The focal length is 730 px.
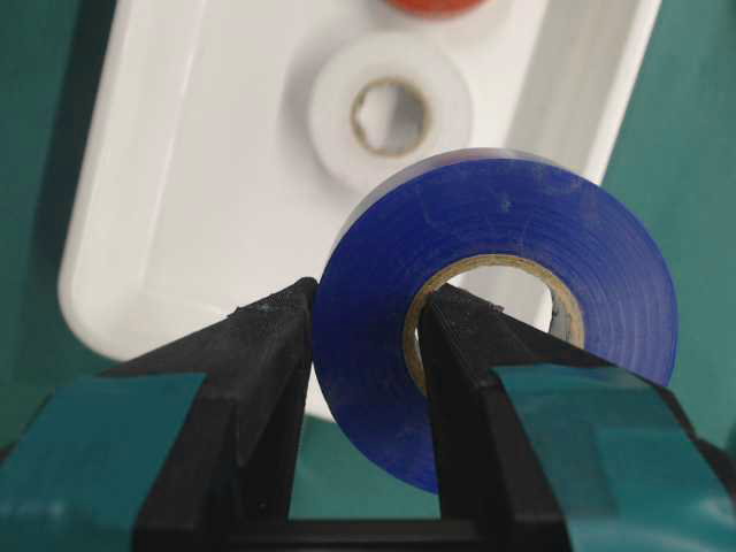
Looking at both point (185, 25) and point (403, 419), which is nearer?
point (403, 419)

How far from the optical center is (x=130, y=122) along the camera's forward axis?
33.7 centimetres

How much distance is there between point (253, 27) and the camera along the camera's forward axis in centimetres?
35.8

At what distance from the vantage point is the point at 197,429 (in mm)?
84

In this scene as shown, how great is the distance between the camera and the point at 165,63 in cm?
34.8

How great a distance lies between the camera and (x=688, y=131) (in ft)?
1.174

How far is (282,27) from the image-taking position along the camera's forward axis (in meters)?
0.358

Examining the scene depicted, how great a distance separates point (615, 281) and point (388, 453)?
0.057m

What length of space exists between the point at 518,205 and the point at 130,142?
0.832ft

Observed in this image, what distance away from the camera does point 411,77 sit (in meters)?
0.338

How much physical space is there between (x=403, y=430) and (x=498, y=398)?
63 millimetres

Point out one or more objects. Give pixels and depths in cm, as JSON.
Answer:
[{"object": "blue tape", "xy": [506, 242], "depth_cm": 13.8}]

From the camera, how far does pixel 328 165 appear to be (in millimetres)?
349

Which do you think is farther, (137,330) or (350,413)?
(137,330)

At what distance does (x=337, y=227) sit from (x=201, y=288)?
0.077 metres

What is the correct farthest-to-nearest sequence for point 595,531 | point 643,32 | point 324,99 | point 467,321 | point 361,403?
point 324,99 > point 643,32 > point 361,403 > point 467,321 > point 595,531

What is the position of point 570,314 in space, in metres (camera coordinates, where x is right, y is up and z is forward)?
(0.039, -0.007, 0.141)

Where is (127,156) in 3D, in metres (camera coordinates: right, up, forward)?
(-0.112, 0.056, 0.343)
